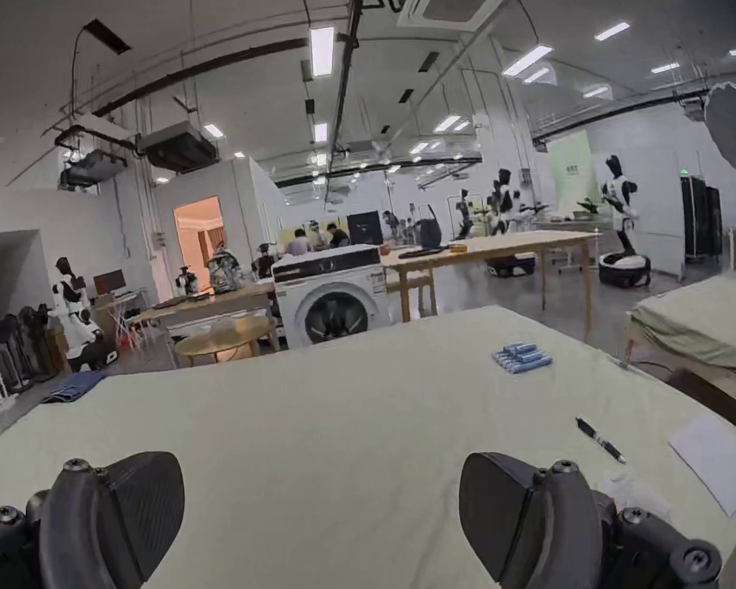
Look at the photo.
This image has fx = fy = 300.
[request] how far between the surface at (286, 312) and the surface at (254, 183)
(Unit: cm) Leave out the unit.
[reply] 552
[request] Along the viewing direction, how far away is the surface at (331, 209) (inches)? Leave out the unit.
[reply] 343
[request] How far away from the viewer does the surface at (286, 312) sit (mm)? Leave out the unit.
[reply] 1570
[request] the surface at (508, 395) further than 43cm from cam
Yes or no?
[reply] Yes
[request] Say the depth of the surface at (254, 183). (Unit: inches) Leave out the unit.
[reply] 237
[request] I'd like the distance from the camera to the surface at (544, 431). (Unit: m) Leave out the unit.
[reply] 0.46
